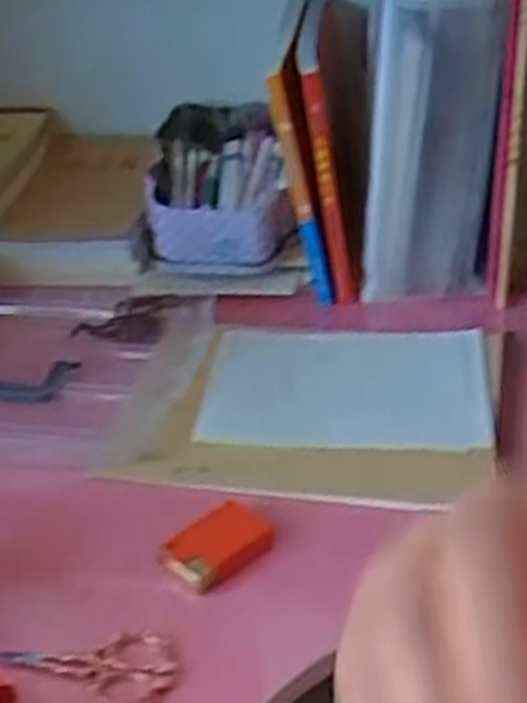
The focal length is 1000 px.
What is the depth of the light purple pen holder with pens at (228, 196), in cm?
82.8
